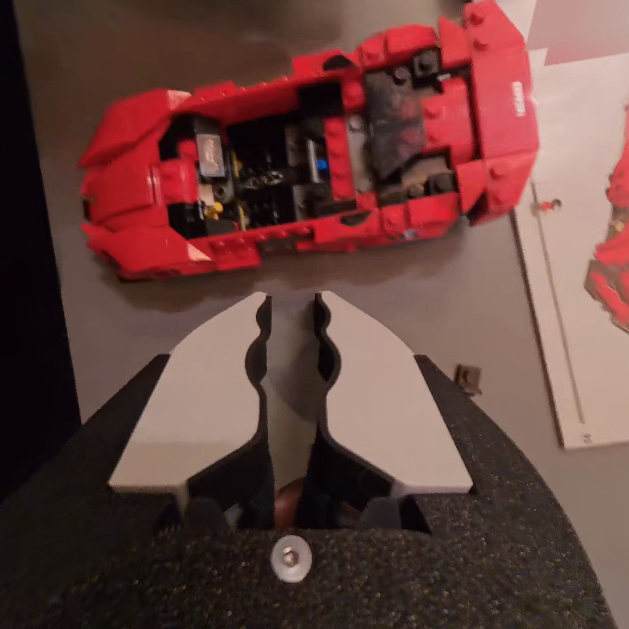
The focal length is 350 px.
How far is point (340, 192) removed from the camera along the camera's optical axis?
0.13 meters

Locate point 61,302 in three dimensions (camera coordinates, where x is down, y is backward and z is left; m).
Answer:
(-0.005, -0.162, 0.123)

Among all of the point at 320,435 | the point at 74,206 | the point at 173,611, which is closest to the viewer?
the point at 173,611

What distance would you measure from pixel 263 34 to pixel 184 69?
3.8 centimetres

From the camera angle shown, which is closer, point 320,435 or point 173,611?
point 173,611

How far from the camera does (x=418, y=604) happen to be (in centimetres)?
4.6

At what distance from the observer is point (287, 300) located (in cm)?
15.0

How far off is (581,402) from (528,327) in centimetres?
3.4

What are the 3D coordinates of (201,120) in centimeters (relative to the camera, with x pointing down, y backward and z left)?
(-7.4, -13.2, 4.4)

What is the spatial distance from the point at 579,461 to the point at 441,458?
107 millimetres

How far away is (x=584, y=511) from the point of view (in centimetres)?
13.8

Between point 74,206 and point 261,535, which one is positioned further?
point 74,206

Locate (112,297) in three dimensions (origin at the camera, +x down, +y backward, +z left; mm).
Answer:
(-8, -159, 96)

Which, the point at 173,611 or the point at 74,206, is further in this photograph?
the point at 74,206

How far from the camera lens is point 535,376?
14.0 cm

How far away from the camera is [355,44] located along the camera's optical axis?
14.6 cm

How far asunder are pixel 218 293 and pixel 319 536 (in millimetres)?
118

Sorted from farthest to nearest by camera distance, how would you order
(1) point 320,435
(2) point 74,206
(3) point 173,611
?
1. (2) point 74,206
2. (1) point 320,435
3. (3) point 173,611

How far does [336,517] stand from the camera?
14.3 cm

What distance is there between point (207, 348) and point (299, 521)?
95 mm

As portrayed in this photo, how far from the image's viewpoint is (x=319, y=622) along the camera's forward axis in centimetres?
4.4

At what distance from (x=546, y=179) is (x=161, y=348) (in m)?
0.17

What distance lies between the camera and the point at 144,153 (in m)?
0.13
